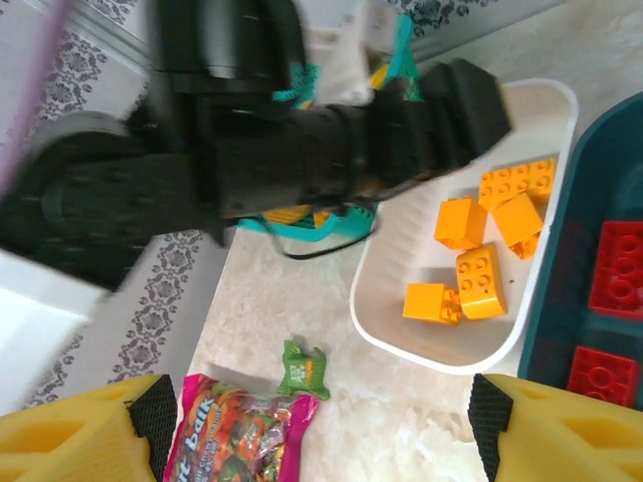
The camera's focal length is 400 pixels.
Question: how far is the hand from the orange lego at column 476, row 266 at the finger tips
Answer: 28.2 cm

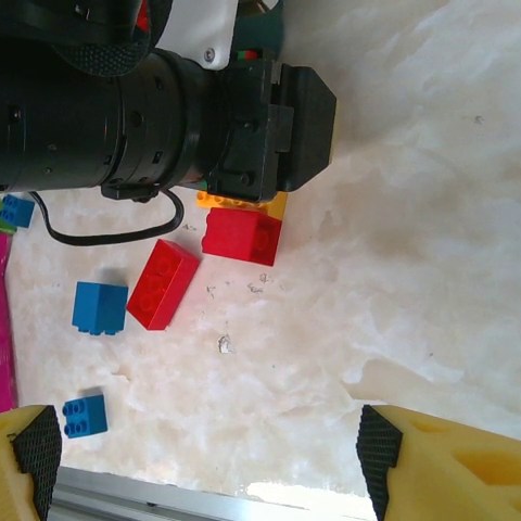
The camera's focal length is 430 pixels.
Question: how far is the hand from the red lego at column 169, row 270 at the finger tips
Answer: 23.1 cm

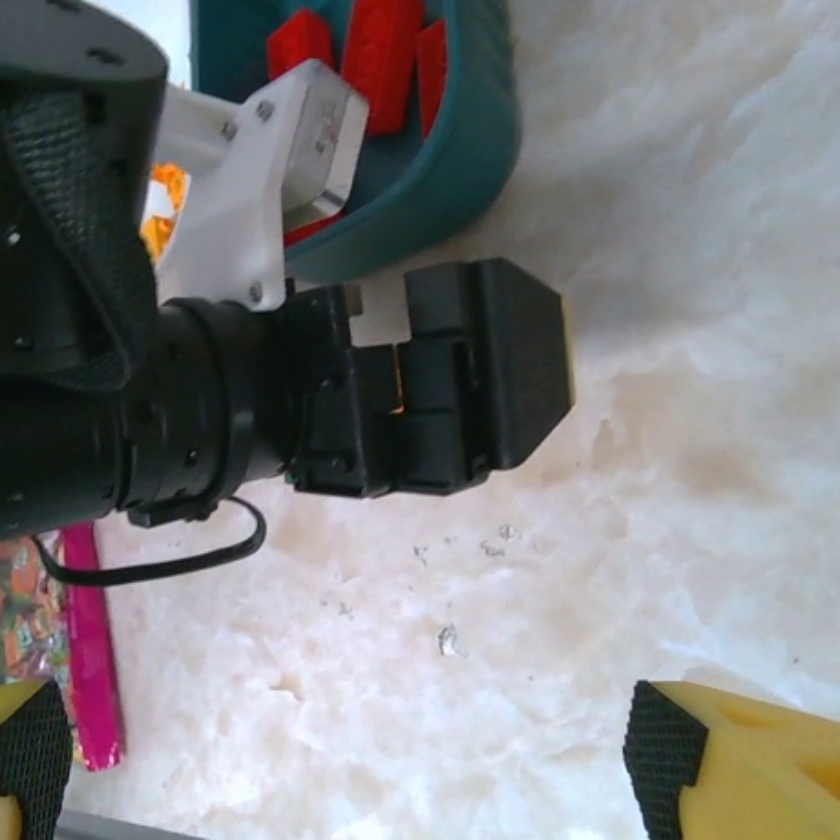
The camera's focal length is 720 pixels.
Question: how far is the hand from the teal tub at column 420, row 192 at the finger tips
Answer: 22.9 cm

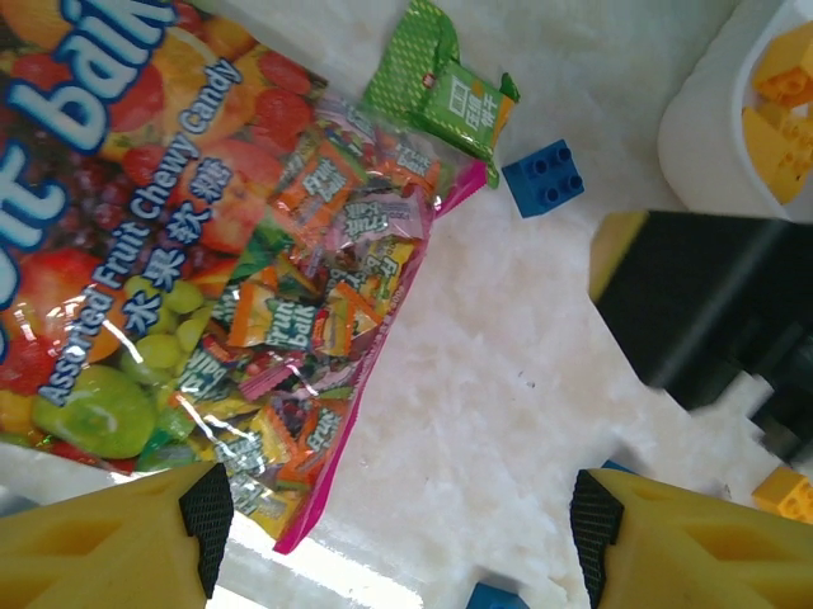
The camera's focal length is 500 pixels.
Question: how far is the hand from the white container at column 706, row 165 at the finger tips
Answer: 26.9 cm

